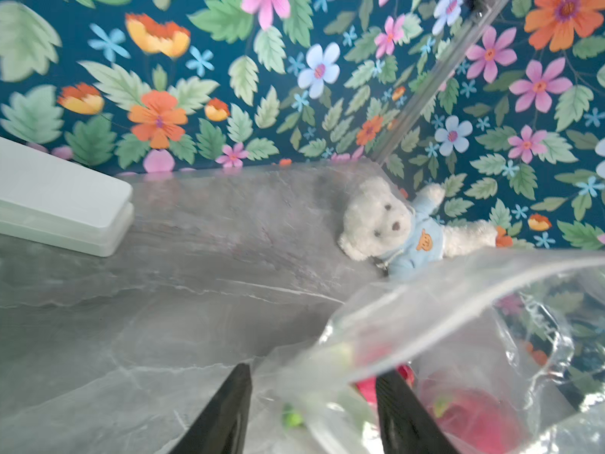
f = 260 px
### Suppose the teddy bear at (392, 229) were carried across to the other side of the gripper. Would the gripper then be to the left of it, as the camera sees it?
no

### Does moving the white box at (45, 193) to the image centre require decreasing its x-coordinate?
no

